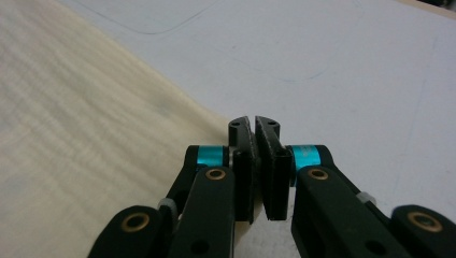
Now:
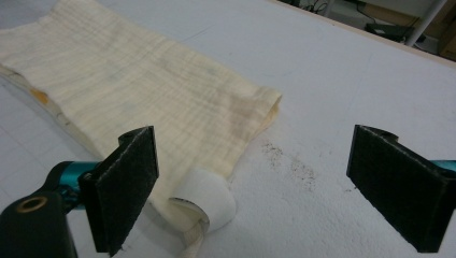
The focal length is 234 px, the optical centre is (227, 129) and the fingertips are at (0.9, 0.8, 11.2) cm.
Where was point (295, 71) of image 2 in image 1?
[326, 71]
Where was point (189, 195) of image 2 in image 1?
out of view
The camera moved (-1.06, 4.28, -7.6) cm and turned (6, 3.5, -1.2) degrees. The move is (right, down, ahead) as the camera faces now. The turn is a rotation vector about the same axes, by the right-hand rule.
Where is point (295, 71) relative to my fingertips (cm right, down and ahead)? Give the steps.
Same point in image 1: (326, 71)
Lens distortion: small
Corrected for the turn = (326, 71) rotated by (-6, -3.5, 1.2) degrees = (309, 99)
Disparity in y = 99 - 71 = 28 px
Pixels from centre = 99 - 129 = -30 px
Depth = (focal length * move down - pixels from centre * move ahead) / disparity = (234 * 4.28 - (-30) * (-7.6)) / 28 = (1001.52 - 228) / 28 = 773.52 / 28 = 27.6 cm
Right of the camera = (x - centre x) * depth / focal length = (295 - 227) * 27.6 / 234 = 8.0 cm
Down from the camera = (y - centre y) * depth / focal length = (71 - 129) * 27.6 / 234 = -6.8 cm
From the fingertips = (right, down, depth) - fingertips = (8.0, -6.8, 27.6) - (0.9, 0.8, 11.2) = (7.1, -7.6, 16.4) cm
Would closing now pinch that exact spot? no
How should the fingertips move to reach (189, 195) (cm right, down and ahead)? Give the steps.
Same point in image 1: out of view, so can't triangulate
Estimated depth ≈ 14.1 cm
Right of the camera = (x - centre x) * depth / focal length = (189 - 227) * 14.1 / 234 = -2.3 cm
Down from the camera = (y - centre y) * depth / focal length = (195 - 129) * 14.1 / 234 = 4.0 cm
From the fingertips = (right, down, depth) - fingertips = (-2.3, 4.0, 14.1) - (0.9, 0.8, 11.2) = (-3.2, 3.2, 2.9) cm
Would closing now pinch that exact spot? no
